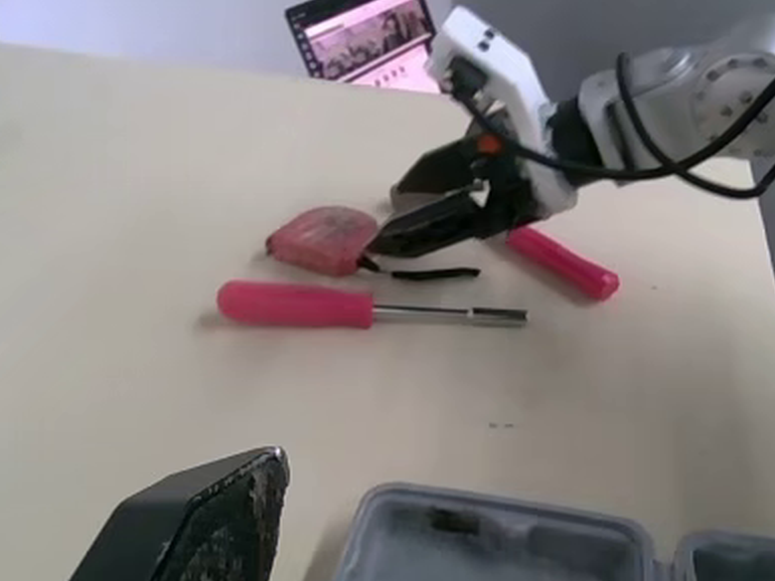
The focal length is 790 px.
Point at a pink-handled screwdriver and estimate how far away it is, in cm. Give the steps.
Pixel: (260, 304)
Edge pixels: (217, 300), (525, 321)
Size in pixels = √((525 − 217)² + (321 − 300)²) = 309 px
Physical size ≈ 17.0 cm
Depth = focal length × physical size / size in pixels = 790 × 17.0 / 309 = 43.5 cm
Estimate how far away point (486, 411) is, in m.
0.387
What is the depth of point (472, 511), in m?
0.315
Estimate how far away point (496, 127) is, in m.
0.411
